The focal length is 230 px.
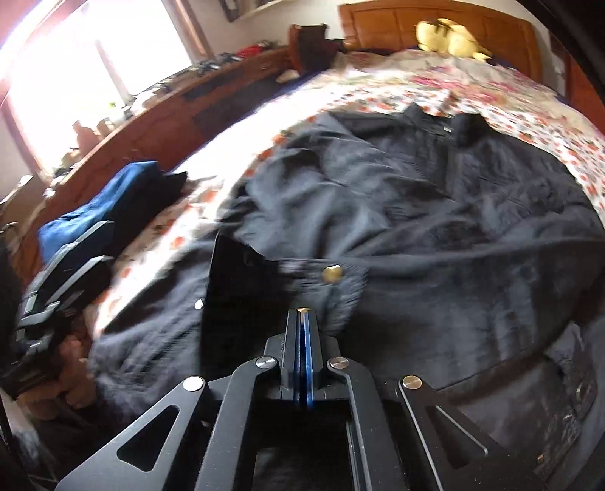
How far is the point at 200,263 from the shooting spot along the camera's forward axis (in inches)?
11.03

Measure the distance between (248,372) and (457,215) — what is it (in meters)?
0.264

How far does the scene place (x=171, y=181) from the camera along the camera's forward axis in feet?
1.427

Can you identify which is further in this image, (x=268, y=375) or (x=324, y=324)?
(x=324, y=324)

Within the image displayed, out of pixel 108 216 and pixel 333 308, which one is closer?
pixel 333 308

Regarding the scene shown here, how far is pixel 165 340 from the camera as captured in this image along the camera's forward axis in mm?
197

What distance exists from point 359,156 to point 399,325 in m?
0.252

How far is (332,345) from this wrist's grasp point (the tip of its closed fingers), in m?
0.043

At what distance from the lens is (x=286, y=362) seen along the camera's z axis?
0.075m

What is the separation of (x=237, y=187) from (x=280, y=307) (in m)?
0.268

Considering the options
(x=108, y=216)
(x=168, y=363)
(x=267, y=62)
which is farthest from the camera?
(x=267, y=62)

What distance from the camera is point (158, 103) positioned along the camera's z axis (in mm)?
753

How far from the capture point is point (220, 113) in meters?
1.052

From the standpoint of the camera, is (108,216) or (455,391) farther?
(108,216)

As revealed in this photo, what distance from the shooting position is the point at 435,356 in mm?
143

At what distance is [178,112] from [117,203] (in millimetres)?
827

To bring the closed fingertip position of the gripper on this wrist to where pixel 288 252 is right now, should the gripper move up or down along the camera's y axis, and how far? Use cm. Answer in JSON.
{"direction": "up", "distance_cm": 4.3}

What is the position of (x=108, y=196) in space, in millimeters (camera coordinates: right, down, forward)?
(-434, -141, 378)

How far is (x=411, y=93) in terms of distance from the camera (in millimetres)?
578

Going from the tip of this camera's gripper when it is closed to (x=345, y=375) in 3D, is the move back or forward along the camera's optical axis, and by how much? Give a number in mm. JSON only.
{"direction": "back", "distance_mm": 63}

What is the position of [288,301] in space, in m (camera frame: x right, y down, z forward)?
(-0.009, 0.033, 0.176)

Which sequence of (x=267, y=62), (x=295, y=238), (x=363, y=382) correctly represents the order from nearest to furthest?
1. (x=363, y=382)
2. (x=295, y=238)
3. (x=267, y=62)

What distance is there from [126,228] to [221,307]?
1.281ft

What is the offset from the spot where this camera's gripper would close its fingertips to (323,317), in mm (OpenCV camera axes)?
(15, 7, 37)

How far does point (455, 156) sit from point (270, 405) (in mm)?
400

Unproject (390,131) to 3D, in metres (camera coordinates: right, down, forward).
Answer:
(0.168, -0.240, 0.367)

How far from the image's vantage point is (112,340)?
8.36 inches
